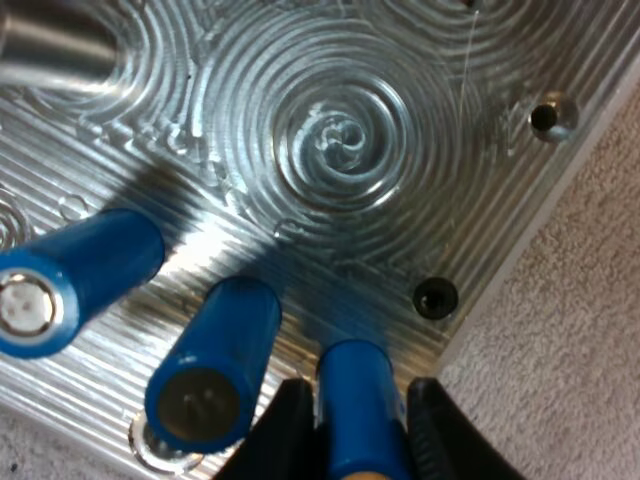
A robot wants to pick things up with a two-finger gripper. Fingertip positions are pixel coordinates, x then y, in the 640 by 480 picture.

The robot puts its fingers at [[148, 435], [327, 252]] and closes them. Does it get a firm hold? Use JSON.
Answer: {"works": true}

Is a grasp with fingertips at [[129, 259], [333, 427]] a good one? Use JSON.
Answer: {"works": false, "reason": "blocked"}

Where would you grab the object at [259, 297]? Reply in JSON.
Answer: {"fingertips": [[191, 270], [262, 401]]}

